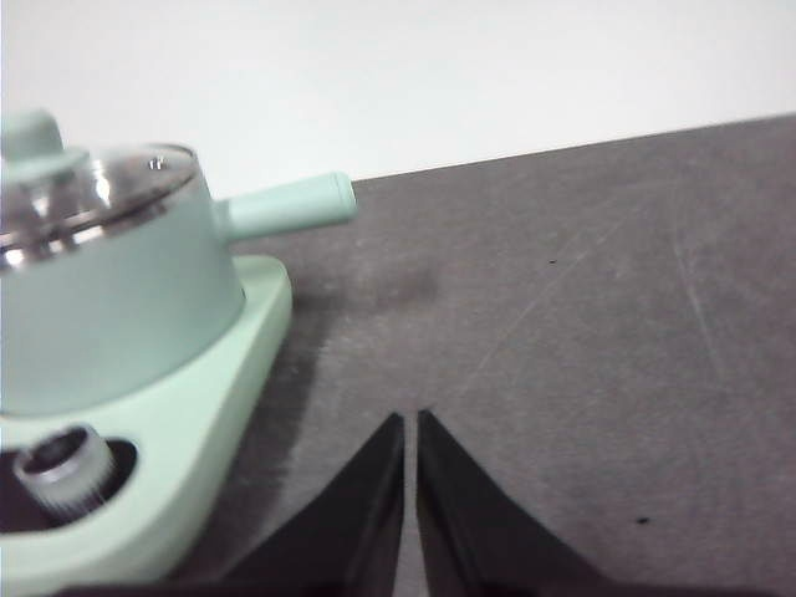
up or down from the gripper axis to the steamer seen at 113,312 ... down
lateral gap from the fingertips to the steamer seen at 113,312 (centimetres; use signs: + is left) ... 14.5
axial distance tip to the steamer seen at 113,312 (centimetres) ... 15.0
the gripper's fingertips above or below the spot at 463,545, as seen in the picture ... above
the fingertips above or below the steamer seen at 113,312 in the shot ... below
